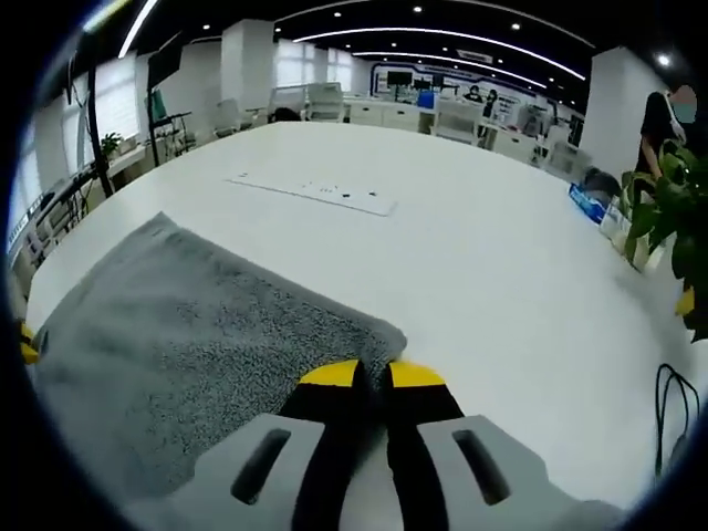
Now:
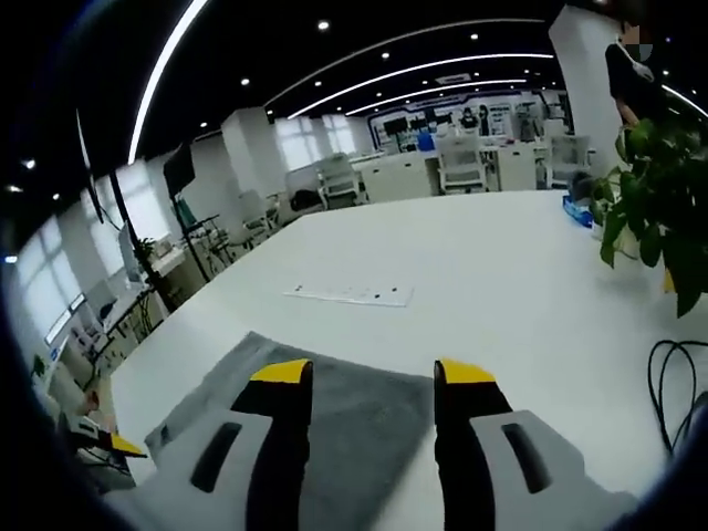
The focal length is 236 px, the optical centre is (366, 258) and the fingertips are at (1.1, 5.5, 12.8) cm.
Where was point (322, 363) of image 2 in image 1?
[227, 266]
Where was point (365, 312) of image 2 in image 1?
[323, 210]
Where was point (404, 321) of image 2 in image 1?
[380, 233]
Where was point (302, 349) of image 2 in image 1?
[211, 241]
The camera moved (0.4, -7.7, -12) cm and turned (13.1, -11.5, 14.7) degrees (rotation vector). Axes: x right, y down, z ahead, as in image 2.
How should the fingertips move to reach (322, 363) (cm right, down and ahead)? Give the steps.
In image 1: (227, 266)
Lens distortion: too large to triangulate
Depth ≈ 30.6 cm
Right of the camera ≈ -6.2 cm
Down from the camera ≈ 14.9 cm
Offset = (right, down, depth) - fingertips = (-6.2, 14.9, 30.6) - (1.1, 5.5, 12.8) = (-7.3, 9.4, 17.8) cm
If I closed now, would that point be between the fingertips? no
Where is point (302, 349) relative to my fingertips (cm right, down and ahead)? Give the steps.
In image 1: (211, 241)
Lens distortion: too large to triangulate
Depth ≈ 34.4 cm
Right of the camera ≈ -10.1 cm
Down from the camera ≈ 14.3 cm
Offset = (right, down, depth) - fingertips = (-10.1, 14.3, 34.4) - (1.1, 5.5, 12.8) = (-11.2, 8.8, 21.6) cm
If I closed now, would that point be between the fingertips? no
